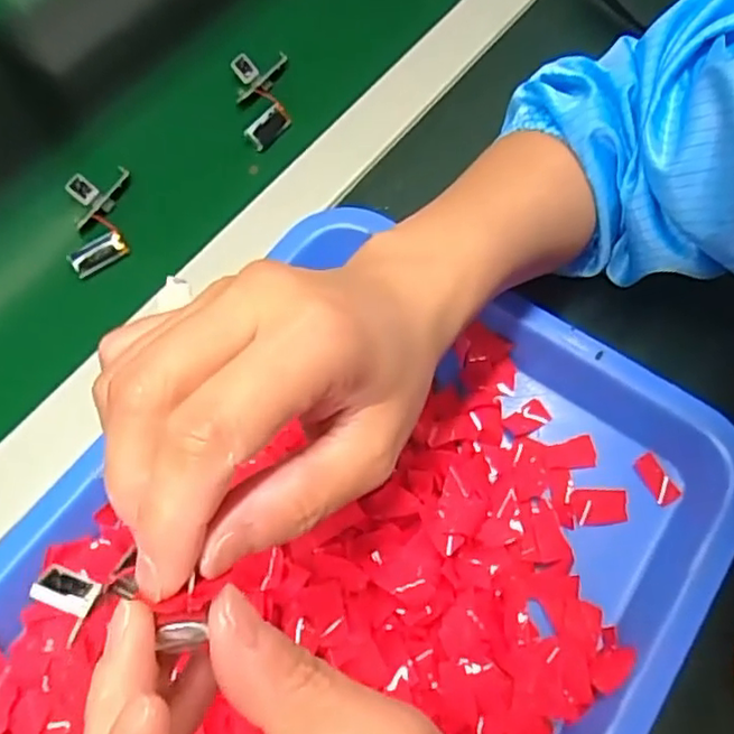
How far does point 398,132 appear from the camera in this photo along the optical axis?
433 millimetres

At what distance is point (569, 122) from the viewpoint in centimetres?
30.2

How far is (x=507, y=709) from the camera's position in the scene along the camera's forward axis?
0.298 metres

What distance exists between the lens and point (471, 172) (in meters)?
0.309

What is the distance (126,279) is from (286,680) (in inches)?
62.06

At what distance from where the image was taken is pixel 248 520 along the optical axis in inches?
6.80

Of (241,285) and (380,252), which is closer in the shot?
(241,285)

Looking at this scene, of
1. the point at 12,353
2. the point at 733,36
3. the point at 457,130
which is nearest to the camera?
the point at 733,36

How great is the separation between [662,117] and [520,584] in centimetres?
21.6

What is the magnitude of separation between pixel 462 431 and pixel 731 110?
0.600 feet

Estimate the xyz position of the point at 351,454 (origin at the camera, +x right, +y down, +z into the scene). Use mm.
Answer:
(-4, 24, 192)

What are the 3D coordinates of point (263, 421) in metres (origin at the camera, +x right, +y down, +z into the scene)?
(-0.023, 0.012, 0.162)

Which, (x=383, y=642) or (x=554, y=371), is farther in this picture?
(x=554, y=371)

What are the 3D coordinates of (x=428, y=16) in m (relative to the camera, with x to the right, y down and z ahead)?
(0.047, -0.266, 0.512)

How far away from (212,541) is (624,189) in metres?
0.239

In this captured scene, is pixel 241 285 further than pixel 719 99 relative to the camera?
No

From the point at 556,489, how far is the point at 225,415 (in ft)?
0.721

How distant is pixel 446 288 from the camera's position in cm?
23.8

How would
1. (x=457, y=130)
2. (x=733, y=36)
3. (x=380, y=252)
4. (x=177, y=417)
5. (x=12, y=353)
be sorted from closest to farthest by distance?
1. (x=177, y=417)
2. (x=380, y=252)
3. (x=733, y=36)
4. (x=457, y=130)
5. (x=12, y=353)

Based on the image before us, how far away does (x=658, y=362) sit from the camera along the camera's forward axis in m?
0.368

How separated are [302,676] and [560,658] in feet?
0.598

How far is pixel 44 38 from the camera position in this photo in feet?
4.033

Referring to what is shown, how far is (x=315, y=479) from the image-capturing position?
184mm
